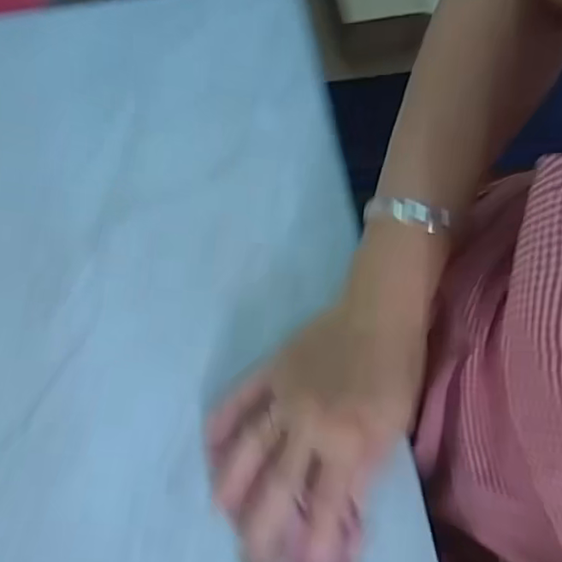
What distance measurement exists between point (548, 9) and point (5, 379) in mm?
415

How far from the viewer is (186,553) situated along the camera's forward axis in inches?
13.51

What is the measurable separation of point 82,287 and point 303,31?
268 mm

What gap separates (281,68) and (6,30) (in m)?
0.21

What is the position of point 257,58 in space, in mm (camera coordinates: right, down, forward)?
(-19, -175, 417)

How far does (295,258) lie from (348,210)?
2.26 inches

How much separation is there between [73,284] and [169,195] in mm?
102

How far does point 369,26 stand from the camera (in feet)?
2.23

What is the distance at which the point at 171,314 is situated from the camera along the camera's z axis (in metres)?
0.42

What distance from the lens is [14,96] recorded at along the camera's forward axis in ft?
1.30

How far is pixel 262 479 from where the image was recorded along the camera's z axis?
0.32 metres

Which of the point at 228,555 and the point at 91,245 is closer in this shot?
the point at 228,555

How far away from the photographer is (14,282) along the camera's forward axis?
1.341 feet

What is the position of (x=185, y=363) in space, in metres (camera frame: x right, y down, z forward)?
(-0.075, 0.063, 0.416)

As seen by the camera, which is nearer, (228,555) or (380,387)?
(380,387)

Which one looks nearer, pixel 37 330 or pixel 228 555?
pixel 228 555

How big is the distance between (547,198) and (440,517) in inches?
11.09

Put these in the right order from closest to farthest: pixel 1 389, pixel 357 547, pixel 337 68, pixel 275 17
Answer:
pixel 357 547 < pixel 1 389 < pixel 275 17 < pixel 337 68

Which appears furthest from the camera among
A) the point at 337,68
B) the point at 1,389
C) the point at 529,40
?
the point at 337,68

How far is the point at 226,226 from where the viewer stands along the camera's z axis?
0.43m

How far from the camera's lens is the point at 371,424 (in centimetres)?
31.0

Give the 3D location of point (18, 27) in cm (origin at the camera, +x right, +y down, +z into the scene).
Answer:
(-20.5, -19.7, 41.1)

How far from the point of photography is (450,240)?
0.31m
